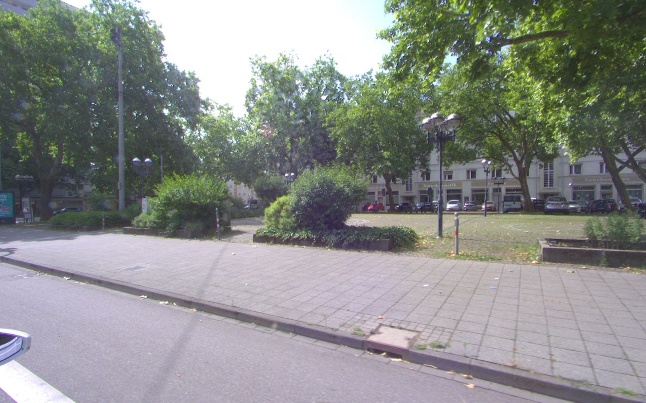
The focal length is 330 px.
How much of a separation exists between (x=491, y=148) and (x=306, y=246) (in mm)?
36512

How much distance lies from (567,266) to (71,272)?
1036cm

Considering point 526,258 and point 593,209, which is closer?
point 526,258

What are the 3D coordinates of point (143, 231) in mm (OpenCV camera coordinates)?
(-7842, 1000, 14432)

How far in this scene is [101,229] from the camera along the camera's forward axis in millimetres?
17450

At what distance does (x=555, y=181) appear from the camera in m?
50.1

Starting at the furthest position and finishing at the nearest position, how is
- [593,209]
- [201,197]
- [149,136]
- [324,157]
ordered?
1. [324,157]
2. [593,209]
3. [149,136]
4. [201,197]

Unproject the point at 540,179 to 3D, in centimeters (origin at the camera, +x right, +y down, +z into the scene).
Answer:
(3359, -415, 5101)

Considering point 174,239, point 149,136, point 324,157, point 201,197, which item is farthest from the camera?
point 324,157

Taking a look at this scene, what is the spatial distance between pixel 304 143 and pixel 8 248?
40655 millimetres

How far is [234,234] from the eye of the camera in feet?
43.9

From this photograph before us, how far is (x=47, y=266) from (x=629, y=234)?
1292 cm

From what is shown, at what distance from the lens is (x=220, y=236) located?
12070 mm

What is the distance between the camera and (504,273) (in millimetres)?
6217

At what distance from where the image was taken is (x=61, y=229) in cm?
1800

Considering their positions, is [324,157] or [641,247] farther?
[324,157]

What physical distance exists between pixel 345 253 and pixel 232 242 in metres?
4.48

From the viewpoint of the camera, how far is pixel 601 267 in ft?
21.1

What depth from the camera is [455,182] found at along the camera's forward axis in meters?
57.5

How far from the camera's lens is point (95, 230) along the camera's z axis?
55.8ft

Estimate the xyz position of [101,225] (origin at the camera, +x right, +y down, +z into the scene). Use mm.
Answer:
(-11901, 917, 17700)

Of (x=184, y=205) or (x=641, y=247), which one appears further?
(x=184, y=205)

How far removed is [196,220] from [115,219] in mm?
7936
